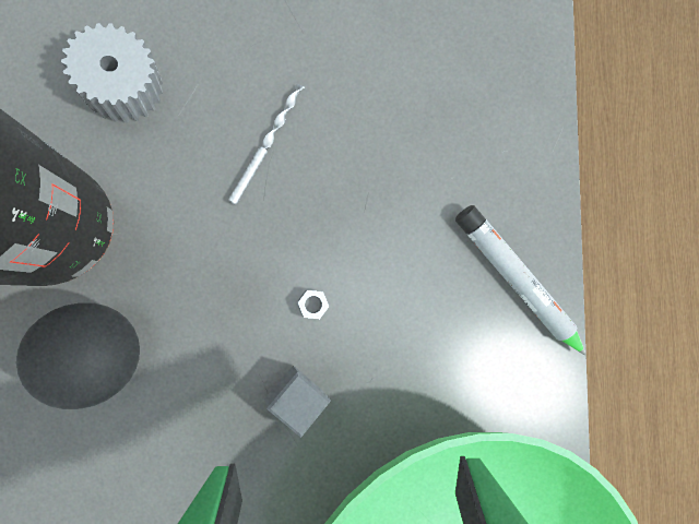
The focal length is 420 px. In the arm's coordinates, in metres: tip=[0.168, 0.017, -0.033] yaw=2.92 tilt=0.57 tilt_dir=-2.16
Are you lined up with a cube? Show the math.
Cube: pixel (296, 401)
Spot straight below the gripper: (315, 418)
Gap right in the picture ~ -0.008 m
Gap up in the picture ~ 0.008 m
Picture right, in the arm's axes = (cos(yaw), sin(yaw)) = (cos(2.92), sin(2.92)) = (-0.976, 0.220)
Picture up, in the arm's axes = (-sin(yaw), cos(yaw)) = (-0.220, -0.976)
Move = gap right * picture right + gap up * picture up = -0.008 * (-0.976, 0.220) + 0.008 * (-0.220, -0.976) = (0.006, -0.010) m
New position = tip + move = (0.168, 0.017) + (0.006, -0.010) = (0.174, 0.007) m
Distance to move = sqrt(0.006**2 + (-0.010)**2) = 0.012 m
Lined up (within 0.02 m)? 0.012 < 0.02, so yes
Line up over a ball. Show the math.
Ball: pixel (78, 356)
Spot straight below the gripper: (315, 418)
Gap right in the picture ~ -0.085 m
Gap up in the picture ~ 0.035 m
Picture right, in the arm's axes = (cos(yaw), sin(yaw)) = (cos(2.92), sin(2.92)) = (-0.976, 0.220)
Picture up, in the arm's axes = (-sin(yaw), cos(yaw)) = (-0.220, -0.976)
Move = gap right * picture right + gap up * picture up = -0.085 * (-0.976, 0.220) + 0.035 * (-0.220, -0.976) = (0.075, -0.053) m
New position = tip + move = (0.168, 0.017) + (0.075, -0.053) = (0.243, -0.036) m
Distance to move = sqrt(0.075**2 + (-0.053)**2) = 0.092 m
Lined up to begin with (within 0.02 m)? 0.092 >= 0.02, so no
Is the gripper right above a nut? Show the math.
Nut: pixel (319, 310)
Spot straight below the gripper: (315, 418)
Gap right in the picture ~ 0.005 m
Gap up in the picture ~ 0.046 m
Picture right, in the arm's axes = (cos(yaw), sin(yaw)) = (cos(2.92), sin(2.92)) = (-0.976, 0.220)
Picture up, in the arm's axes = (-sin(yaw), cos(yaw)) = (-0.220, -0.976)
Move = gap right * picture right + gap up * picture up = 0.005 * (-0.976, 0.220) + 0.046 * (-0.220, -0.976) = (-0.015, -0.044) m
New position = tip + move = (0.168, 0.017) + (-0.015, -0.044) = (0.153, -0.027) m
Distance to move = sqrt((-0.015)**2 + (-0.044)**2) = 0.046 m
Lined up (within 0.02 m)? 0.046 >= 0.02, so no
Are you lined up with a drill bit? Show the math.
Drill bit: pixel (263, 149)
Spot straight below the gripper: (315, 418)
Gap right in the picture ~ -0.019 m
Gap up in the picture ~ 0.123 m
Picture right, in the arm's axes = (cos(yaw), sin(yaw)) = (cos(2.92), sin(2.92)) = (-0.976, 0.220)
Picture up, in the arm's axes = (-sin(yaw), cos(yaw)) = (-0.220, -0.976)
Move = gap right * picture right + gap up * picture up = -0.019 * (-0.976, 0.220) + 0.123 * (-0.220, -0.976) = (-0.009, -0.124) m
New position = tip + move = (0.168, 0.017) + (-0.009, -0.124) = (0.159, -0.107) m
Distance to move = sqrt((-0.009)**2 + (-0.124)**2) = 0.124 m
Lined up (within 0.02 m)? 0.124 >= 0.02, so no
